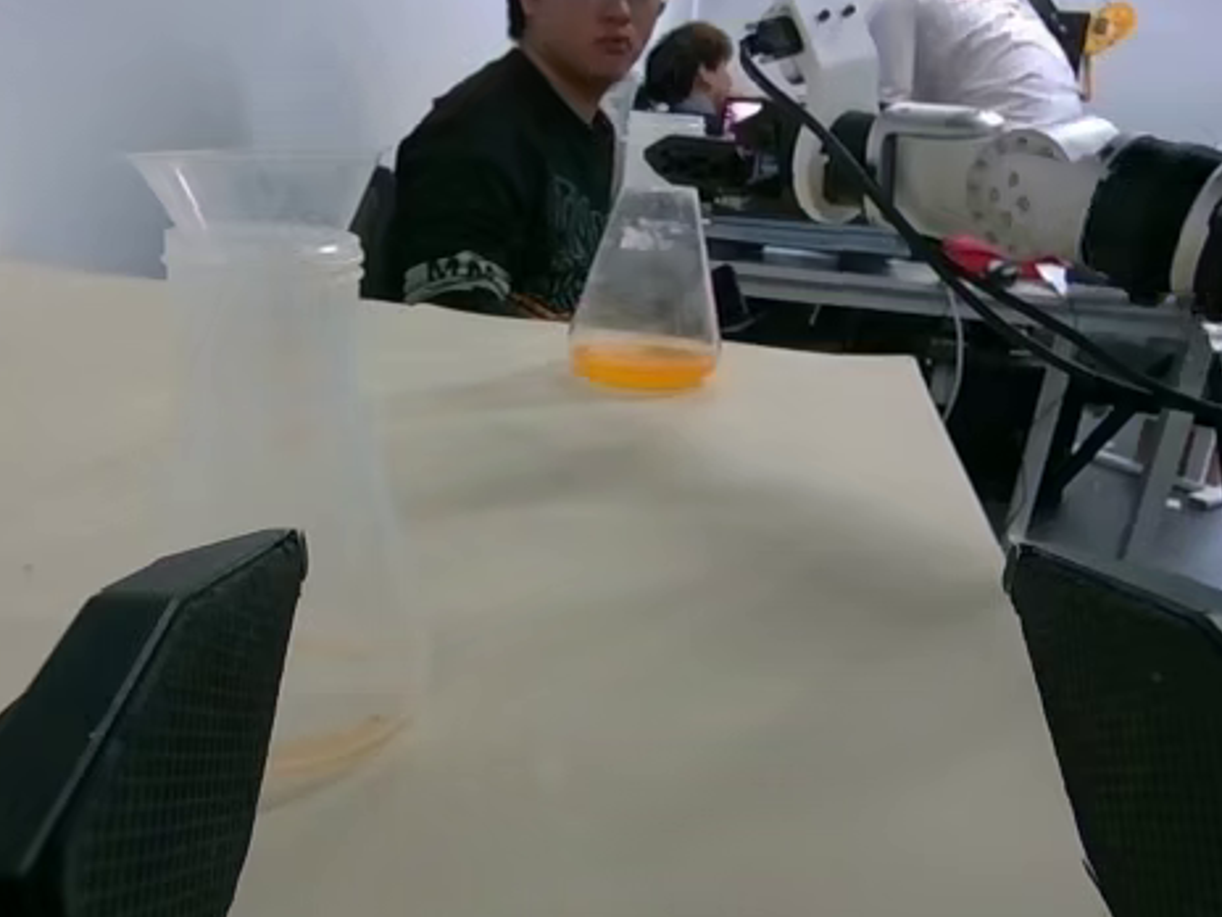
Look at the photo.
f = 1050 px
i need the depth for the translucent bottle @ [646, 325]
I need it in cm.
Roughly 57.1 cm.
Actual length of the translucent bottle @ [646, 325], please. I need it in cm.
Roughly 11.1 cm.
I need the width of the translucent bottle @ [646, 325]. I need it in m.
Roughly 0.072 m.
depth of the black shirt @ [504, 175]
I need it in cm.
Roughly 98.1 cm.
